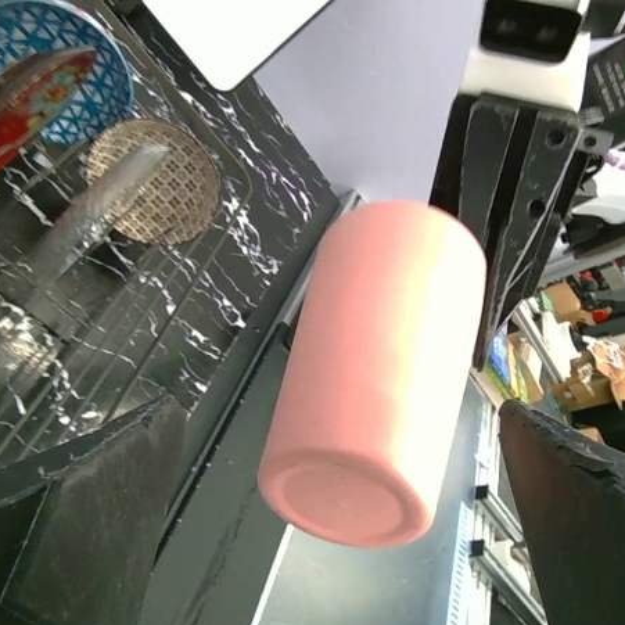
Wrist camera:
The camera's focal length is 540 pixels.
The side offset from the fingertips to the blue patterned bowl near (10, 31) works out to 26.1 cm to the left.
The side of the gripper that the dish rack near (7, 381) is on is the left.
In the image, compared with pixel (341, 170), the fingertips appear lower.
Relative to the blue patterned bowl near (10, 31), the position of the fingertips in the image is lower.
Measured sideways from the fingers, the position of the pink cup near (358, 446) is 0.4 cm to the right.
